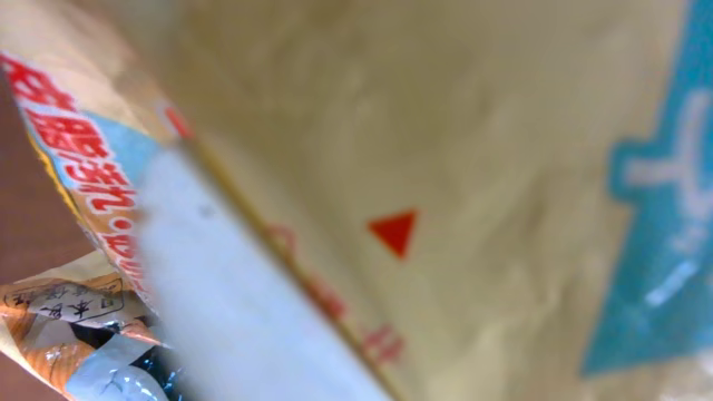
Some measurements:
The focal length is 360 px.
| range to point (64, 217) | 0.343 metres |
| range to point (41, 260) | 0.329 metres |
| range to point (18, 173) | 0.328 metres |
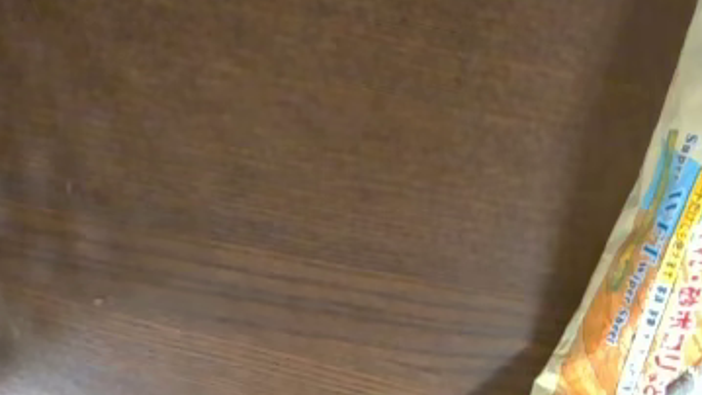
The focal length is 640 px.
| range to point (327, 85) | 0.232 metres |
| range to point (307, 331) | 0.244 metres |
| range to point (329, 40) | 0.230 metres |
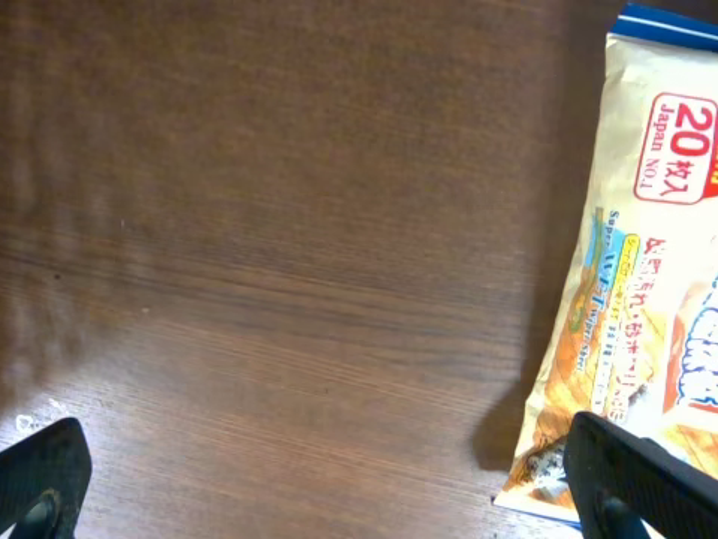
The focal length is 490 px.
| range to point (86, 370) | 0.259 metres |
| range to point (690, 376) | 0.204 metres |
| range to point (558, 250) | 0.231 metres |
